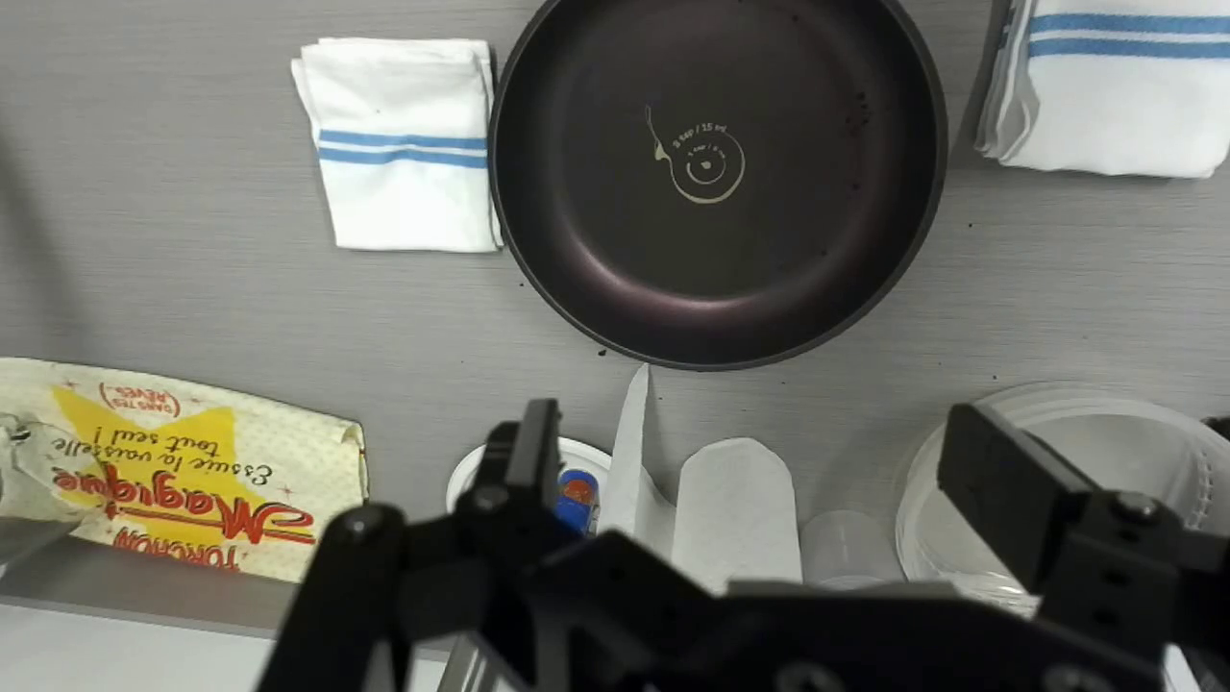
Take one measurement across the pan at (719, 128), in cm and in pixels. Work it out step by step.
Actual span ≈ 30.8 cm
Edge pixels: (492, 185), (941, 185)
Span in the image = 941 - 492 = 449 px
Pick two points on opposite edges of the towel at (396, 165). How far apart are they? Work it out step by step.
Actual span ≈ 16.2 cm
Edge pixels: (389, 40), (401, 249)
Span in the image = sqrt((401 - 389)^2 + (249 - 40)^2) = 209 px
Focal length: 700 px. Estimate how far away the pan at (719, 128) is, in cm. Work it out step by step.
Distance from the camera = focal length * actual span / span in the image = 700 * 30.8 / 449 = 48.0 cm
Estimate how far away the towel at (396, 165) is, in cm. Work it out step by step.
Distance from the camera = focal length * actual span / span in the image = 700 * 16.2 / 209 = 54.3 cm
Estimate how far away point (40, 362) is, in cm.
76.1
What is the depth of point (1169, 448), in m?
0.57
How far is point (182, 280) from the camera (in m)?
0.68
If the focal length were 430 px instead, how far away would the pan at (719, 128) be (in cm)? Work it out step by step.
Distance from the camera = focal length * actual span / span in the image = 430 * 30.8 / 449 = 29.5 cm
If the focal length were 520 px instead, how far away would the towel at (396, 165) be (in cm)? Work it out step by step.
Distance from the camera = focal length * actual span / span in the image = 520 * 16.2 / 209 = 40.3 cm
